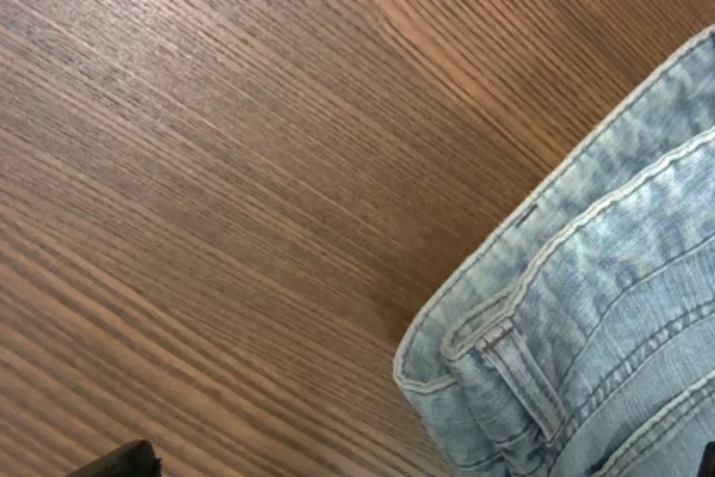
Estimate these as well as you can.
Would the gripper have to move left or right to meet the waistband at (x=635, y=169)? Right.
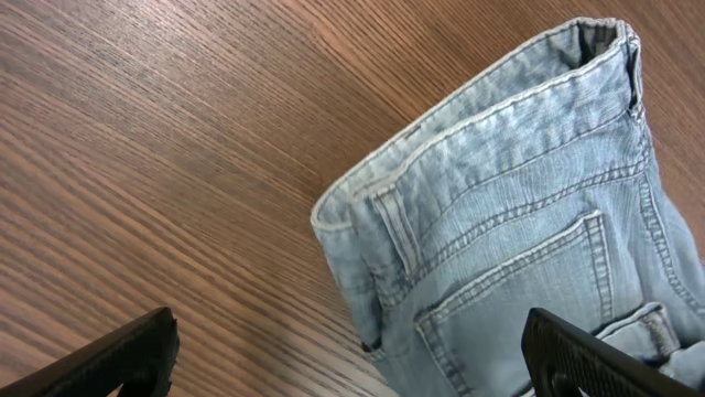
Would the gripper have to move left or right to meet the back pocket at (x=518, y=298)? Right.
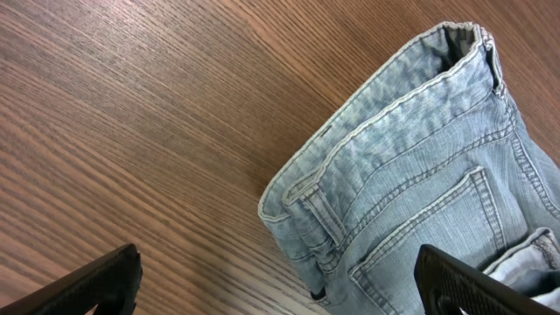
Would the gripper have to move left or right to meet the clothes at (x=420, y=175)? Right.
